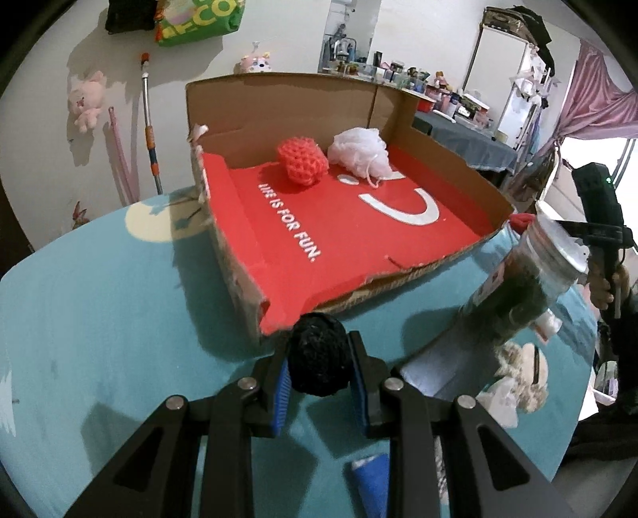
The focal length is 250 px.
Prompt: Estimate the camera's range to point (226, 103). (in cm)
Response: 22.6

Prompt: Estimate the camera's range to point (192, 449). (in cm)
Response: 5.3

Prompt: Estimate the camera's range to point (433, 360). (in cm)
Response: 10.6

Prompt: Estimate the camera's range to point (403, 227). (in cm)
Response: 27.4

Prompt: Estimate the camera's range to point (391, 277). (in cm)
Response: 18.1

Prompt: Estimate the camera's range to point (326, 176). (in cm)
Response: 32.1

